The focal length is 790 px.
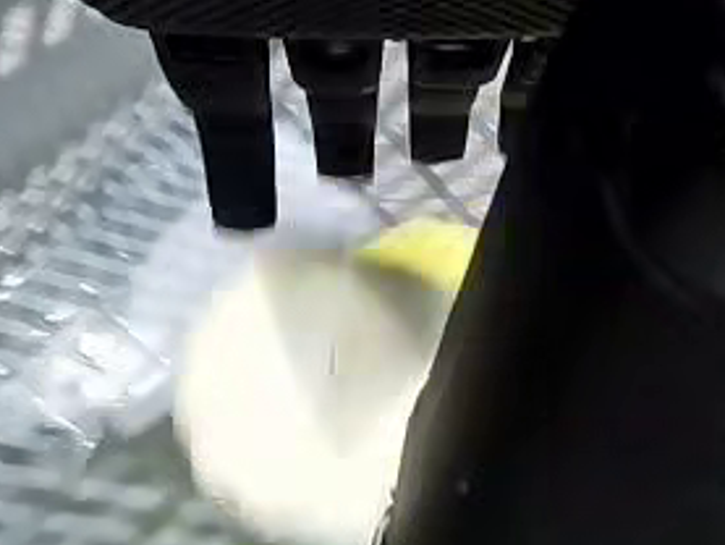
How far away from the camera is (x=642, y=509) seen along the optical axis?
0.053 metres

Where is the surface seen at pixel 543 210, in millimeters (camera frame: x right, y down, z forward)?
(12, -4, 51)

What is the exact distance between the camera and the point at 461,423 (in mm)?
61

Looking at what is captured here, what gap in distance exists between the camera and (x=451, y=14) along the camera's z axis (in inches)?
2.96

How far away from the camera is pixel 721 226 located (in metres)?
0.043

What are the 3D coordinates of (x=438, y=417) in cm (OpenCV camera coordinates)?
(0.6, 1.2, 6.5)

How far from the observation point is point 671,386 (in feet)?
0.156

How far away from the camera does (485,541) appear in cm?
6.1

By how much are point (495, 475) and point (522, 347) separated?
11mm

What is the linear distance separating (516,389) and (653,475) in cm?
1.0

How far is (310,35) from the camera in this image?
8.7 cm

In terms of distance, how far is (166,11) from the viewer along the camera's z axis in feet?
0.268

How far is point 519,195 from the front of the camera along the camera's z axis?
2.13 inches

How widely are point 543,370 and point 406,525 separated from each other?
25 mm

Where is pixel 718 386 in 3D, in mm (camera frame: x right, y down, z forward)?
(22, 7, 46)
